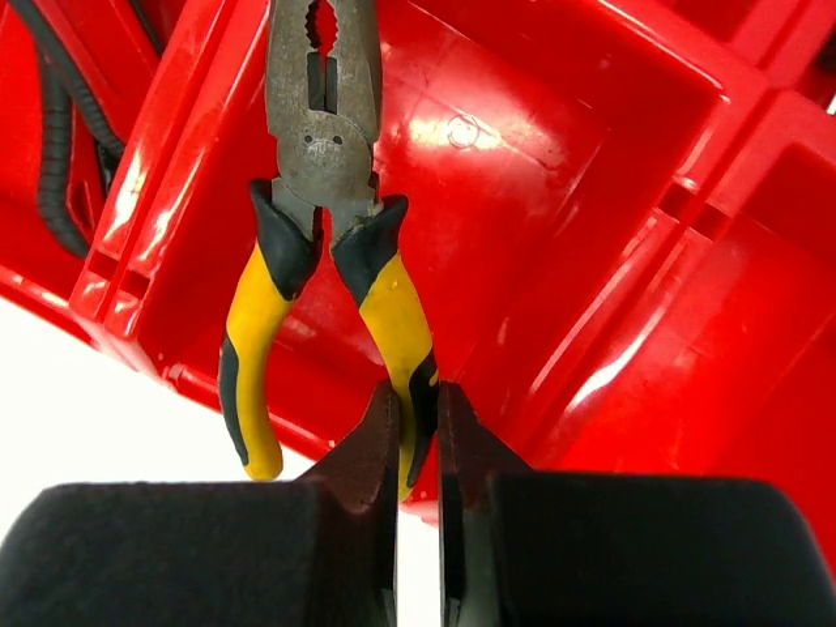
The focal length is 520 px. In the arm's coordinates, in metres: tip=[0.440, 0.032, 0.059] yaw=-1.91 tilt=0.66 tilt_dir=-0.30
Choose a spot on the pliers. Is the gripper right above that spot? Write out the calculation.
Pliers: pixel (323, 105)
Where the gripper would land: (417, 397)
Gap right in the picture ≈ -0.015 m
Gap up in the picture ≈ 0.071 m
Picture right, in the arm's axes = (cos(yaw), sin(yaw)) = (cos(-1.91), sin(-1.91)) = (-0.333, -0.943)
Picture up, in the arm's axes = (-sin(yaw), cos(yaw)) = (0.943, -0.333)
Move = gap right × picture right + gap up × picture up = -0.015 × (-0.333, -0.943) + 0.071 × (0.943, -0.333) = (0.072, -0.009) m
Goal = tip + move = (0.440, 0.032) + (0.072, -0.009) = (0.512, 0.023) m
Distance to move = √(0.072² + (-0.009)²) = 0.073 m
Lined up (within 0.02 m)? 0.073 ≥ 0.02, so no
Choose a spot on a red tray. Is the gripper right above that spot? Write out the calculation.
Red tray: pixel (614, 169)
Where the gripper would land: (417, 397)
Gap right in the picture ≈ 0.066 m
Gap up in the picture ≈ 0.068 m
Picture right, in the arm's axes = (cos(yaw), sin(yaw)) = (cos(-1.91), sin(-1.91)) = (-0.333, -0.943)
Picture up, in the arm's axes = (-sin(yaw), cos(yaw)) = (0.943, -0.333)
Move = gap right × picture right + gap up × picture up = 0.066 × (-0.333, -0.943) + 0.068 × (0.943, -0.333) = (0.042, -0.085) m
Goal = tip + move = (0.440, 0.032) + (0.042, -0.085) = (0.482, -0.053) m
Distance to move = √(0.042² + (-0.085)²) = 0.095 m
Lined up (within 0.02 m)? 0.095 ≥ 0.02, so no
